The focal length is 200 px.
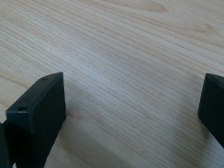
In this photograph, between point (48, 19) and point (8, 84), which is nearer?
point (8, 84)

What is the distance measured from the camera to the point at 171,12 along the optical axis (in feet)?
0.45

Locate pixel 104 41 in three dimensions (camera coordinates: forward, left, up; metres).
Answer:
(0.126, 0.005, 0.027)

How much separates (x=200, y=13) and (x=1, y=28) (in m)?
0.14

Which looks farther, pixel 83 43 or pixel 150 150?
pixel 83 43

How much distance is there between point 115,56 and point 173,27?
46 mm

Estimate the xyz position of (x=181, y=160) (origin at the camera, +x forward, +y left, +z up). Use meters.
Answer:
(0.094, -0.032, -0.036)

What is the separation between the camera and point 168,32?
0.13 m

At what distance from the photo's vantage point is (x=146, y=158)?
94mm

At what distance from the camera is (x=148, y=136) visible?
0.324 ft

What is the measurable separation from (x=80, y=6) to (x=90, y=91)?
6.8cm

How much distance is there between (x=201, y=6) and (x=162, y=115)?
0.09m

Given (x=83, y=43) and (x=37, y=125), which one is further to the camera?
(x=83, y=43)

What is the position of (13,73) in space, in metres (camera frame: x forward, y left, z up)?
(0.116, 0.058, 0.006)

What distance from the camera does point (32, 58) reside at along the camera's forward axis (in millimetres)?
121

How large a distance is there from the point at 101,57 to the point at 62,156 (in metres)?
0.06

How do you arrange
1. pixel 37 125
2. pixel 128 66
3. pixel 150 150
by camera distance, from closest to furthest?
1. pixel 37 125
2. pixel 150 150
3. pixel 128 66

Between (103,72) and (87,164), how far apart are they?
50 millimetres

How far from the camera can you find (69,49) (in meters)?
0.12

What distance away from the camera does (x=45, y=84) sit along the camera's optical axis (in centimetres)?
7.5

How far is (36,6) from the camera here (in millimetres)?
141

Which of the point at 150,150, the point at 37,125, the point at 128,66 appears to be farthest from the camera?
the point at 128,66

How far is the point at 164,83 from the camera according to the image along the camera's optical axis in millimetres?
112
